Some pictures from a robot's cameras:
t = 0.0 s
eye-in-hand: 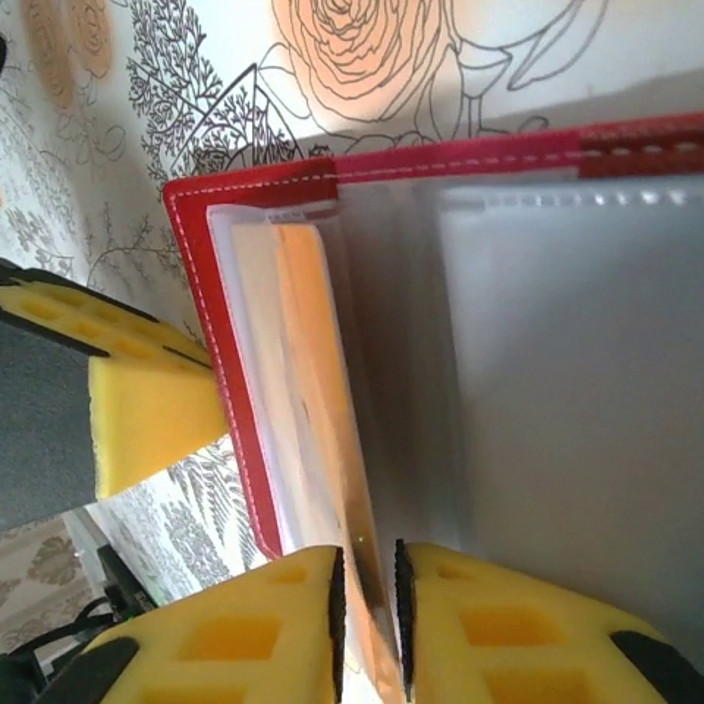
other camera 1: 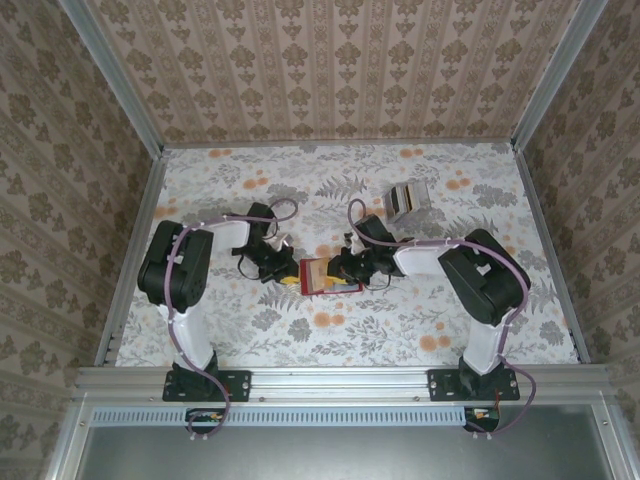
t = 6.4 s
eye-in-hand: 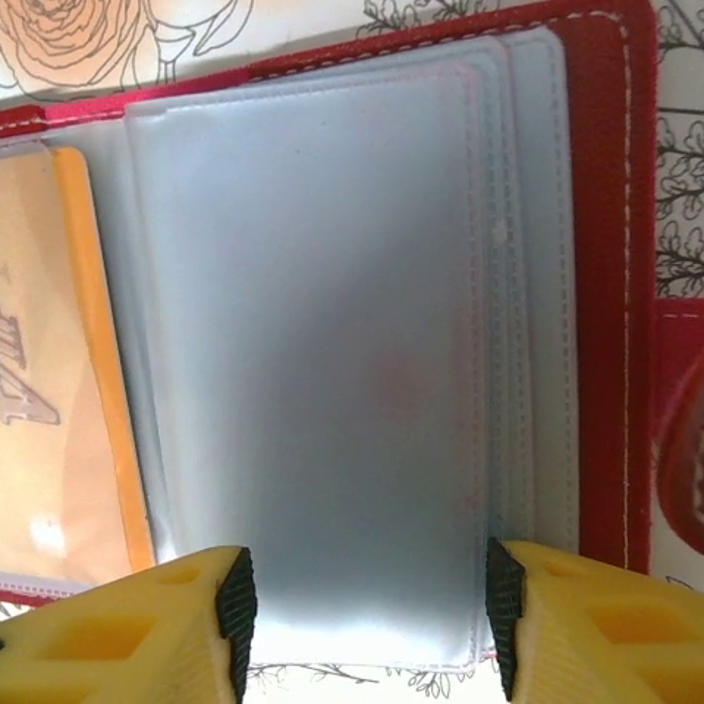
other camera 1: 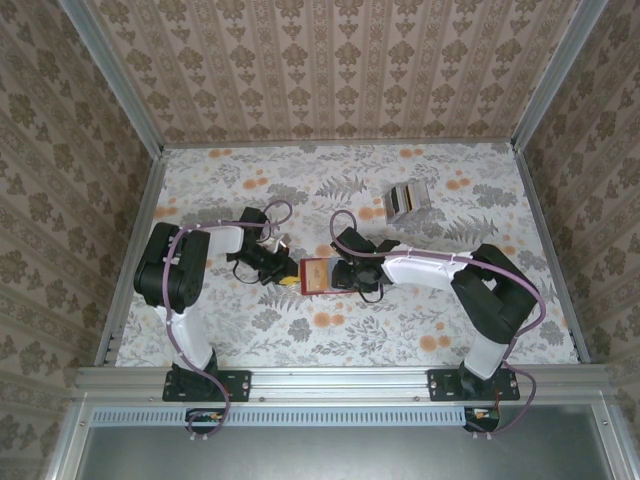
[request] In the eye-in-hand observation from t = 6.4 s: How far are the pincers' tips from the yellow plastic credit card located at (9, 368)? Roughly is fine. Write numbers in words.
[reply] three inches
